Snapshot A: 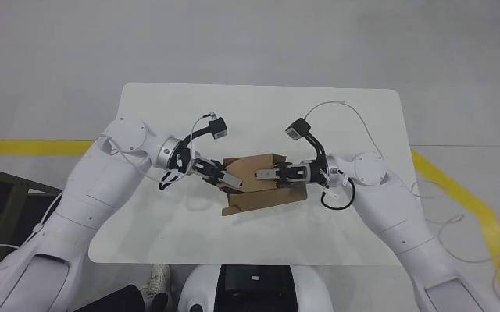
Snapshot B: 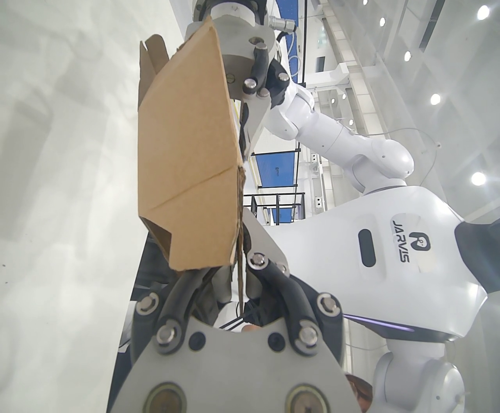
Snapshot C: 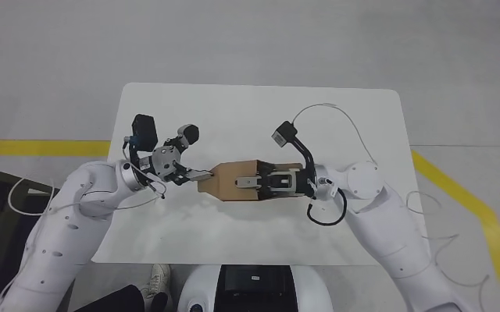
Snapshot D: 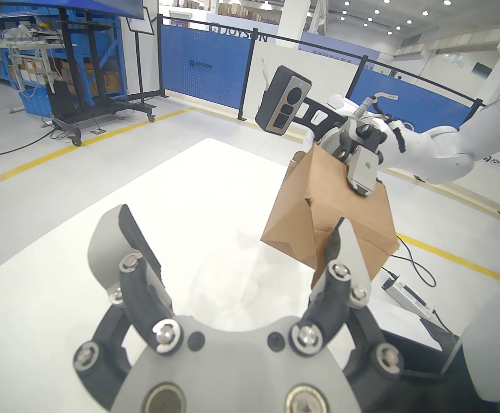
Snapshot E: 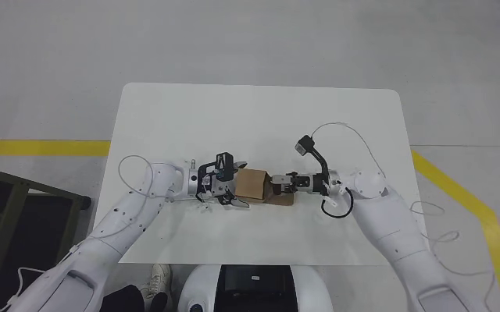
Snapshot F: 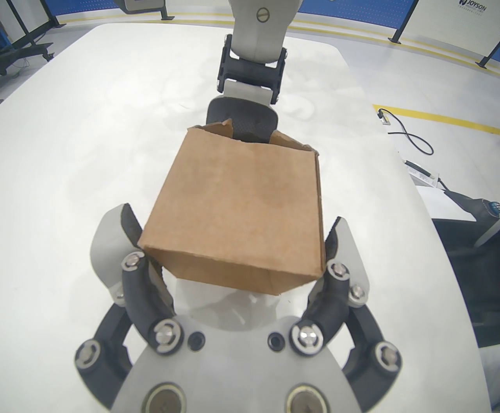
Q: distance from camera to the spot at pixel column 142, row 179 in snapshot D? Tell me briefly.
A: 0.50 metres, roughly.
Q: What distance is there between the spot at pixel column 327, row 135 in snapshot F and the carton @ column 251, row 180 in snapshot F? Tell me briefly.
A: About 0.21 metres, straight-line.
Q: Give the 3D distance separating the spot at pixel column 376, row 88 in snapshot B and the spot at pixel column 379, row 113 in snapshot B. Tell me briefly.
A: ~0.65 metres
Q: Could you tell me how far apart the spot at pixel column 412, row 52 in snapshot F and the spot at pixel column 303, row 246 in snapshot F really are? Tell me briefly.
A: Around 3.54 metres, point to point.
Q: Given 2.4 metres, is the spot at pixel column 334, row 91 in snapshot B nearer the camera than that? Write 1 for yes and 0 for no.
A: 0
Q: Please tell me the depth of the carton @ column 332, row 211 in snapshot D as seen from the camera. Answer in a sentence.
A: The carton @ column 332, row 211 in snapshot D sits about 0.13 metres away.
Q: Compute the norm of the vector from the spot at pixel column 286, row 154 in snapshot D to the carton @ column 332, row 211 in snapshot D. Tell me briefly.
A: Roughly 2.43 metres.
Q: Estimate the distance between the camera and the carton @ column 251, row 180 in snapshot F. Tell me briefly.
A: The depth is 0.10 metres.
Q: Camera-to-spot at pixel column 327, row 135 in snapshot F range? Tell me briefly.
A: It's about 0.25 metres away.
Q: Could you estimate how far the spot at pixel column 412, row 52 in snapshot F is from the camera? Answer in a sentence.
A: The spot at pixel column 412, row 52 in snapshot F sits about 2.08 metres away.
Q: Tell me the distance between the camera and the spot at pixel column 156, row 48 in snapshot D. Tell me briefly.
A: I'd estimate 2.81 metres.
